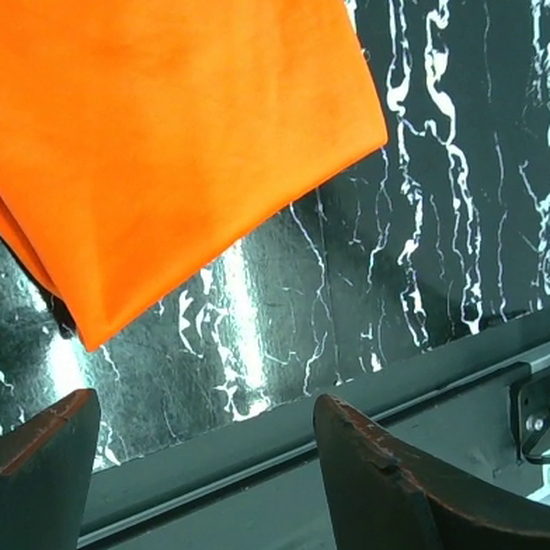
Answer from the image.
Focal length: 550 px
Query: is the orange cloth at (122, 129) more right than the gripper fingers
Yes or no?
Result: No
Query: Along the direction of approach, how far does the orange cloth at (122, 129) lie ahead of the tips (cm)? Tell me briefly.
Result: 15.1 centimeters from the fingertips.
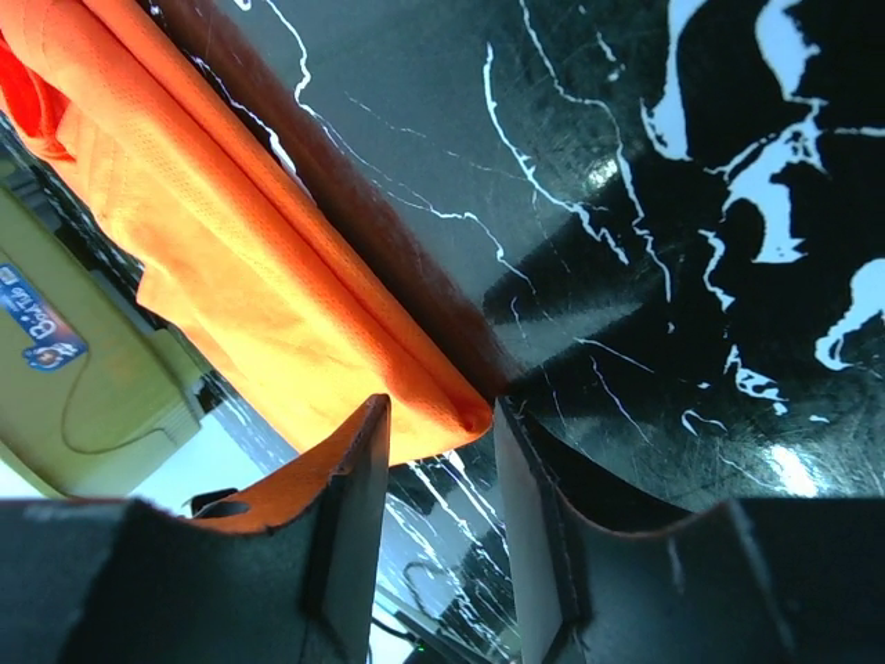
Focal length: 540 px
Query: is the orange cloth at (185, 155) more right than the gripper fingers
Yes or no?
Result: No
Query: Along the direction of approach, how far does the orange cloth at (185, 155) lie ahead of the tips (cm)? Tell me briefly.
Result: 5.2 centimeters from the fingertips.
